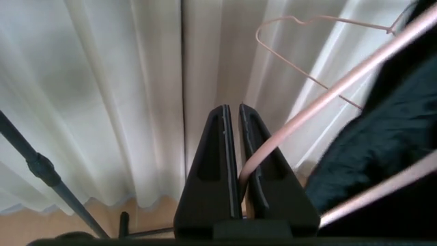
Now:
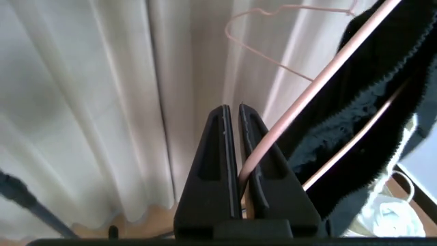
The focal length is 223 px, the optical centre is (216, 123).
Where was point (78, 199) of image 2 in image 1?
[97, 177]
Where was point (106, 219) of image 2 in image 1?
[120, 199]
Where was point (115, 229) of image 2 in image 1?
[126, 211]
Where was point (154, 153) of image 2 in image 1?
[171, 145]
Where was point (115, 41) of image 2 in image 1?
[148, 34]
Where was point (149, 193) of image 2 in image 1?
[162, 182]
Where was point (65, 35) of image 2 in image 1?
[103, 24]
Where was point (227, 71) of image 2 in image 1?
[252, 74]
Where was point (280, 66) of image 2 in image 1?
[308, 78]
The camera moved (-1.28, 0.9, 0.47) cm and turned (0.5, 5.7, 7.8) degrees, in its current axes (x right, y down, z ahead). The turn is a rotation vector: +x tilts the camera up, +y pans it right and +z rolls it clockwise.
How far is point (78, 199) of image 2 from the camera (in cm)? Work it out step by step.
Match in image 1: (97, 177)
Lens distortion: small
Without the rotation = (97, 177) rotated by (-0.5, -5.7, -7.8) degrees = (76, 201)
Disparity in x = 76 - 78 = -2 px, too small to triangulate
Estimated depth ~ 100.3 cm
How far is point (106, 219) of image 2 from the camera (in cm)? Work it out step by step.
Match in image 1: (120, 199)
Lens distortion: small
Without the rotation = (120, 199) rotated by (-0.5, -5.7, -7.8) degrees = (104, 219)
Disparity in x = 104 - 106 = -2 px, too small to triangulate
Estimated depth ~ 119.3 cm
